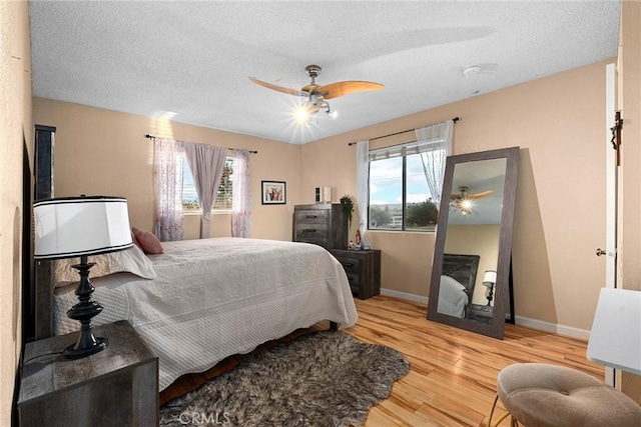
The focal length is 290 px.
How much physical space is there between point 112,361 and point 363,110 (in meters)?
3.54

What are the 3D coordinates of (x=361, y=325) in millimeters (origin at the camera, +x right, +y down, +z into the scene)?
(441, 1219, 3172)

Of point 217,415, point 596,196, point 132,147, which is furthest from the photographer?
point 132,147

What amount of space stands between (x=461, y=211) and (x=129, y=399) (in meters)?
3.36

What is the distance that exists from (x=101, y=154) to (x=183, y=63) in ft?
6.29

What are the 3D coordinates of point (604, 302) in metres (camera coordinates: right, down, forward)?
(1.19, 0.37, 1.22)

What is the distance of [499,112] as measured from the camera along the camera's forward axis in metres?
3.26

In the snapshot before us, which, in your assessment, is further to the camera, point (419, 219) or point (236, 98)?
point (419, 219)

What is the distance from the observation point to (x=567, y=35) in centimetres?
221

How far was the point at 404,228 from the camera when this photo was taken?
164 inches

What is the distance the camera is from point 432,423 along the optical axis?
1706 millimetres

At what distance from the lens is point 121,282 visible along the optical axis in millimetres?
1796

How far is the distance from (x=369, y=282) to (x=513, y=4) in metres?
3.33

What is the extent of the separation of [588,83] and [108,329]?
4265 mm

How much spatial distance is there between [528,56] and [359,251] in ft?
9.45

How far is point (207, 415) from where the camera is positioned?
5.76 feet

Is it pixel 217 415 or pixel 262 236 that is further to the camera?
pixel 262 236

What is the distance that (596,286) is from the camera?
271 cm

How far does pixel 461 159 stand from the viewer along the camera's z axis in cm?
348

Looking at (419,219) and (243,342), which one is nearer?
(243,342)

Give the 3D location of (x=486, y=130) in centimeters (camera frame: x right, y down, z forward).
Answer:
(191, -96, 336)

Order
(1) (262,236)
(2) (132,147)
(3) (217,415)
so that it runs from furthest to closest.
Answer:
(1) (262,236) → (2) (132,147) → (3) (217,415)

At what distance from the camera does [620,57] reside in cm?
182
